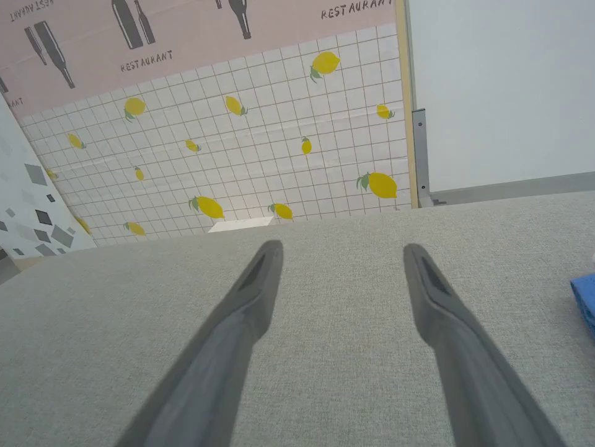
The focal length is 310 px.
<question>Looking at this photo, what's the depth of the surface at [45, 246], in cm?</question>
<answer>Roughly 141.6 cm from the viewpoint.</answer>
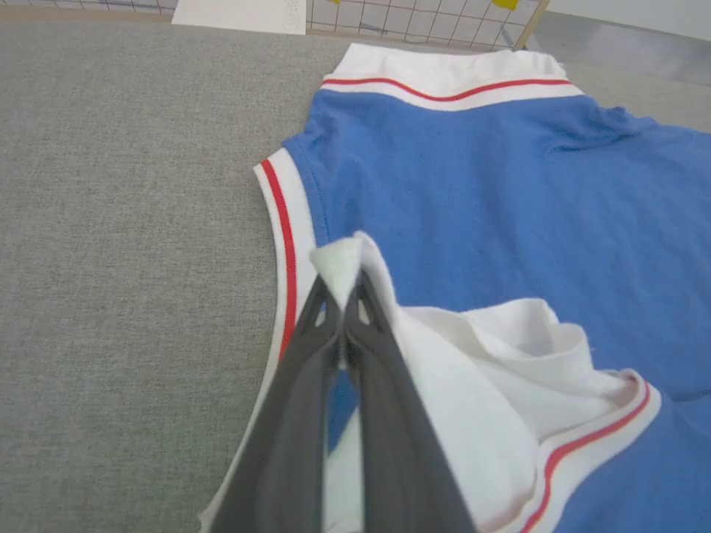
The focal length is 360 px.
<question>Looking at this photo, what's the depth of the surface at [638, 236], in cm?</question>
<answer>Roughly 21.2 cm from the viewpoint.</answer>
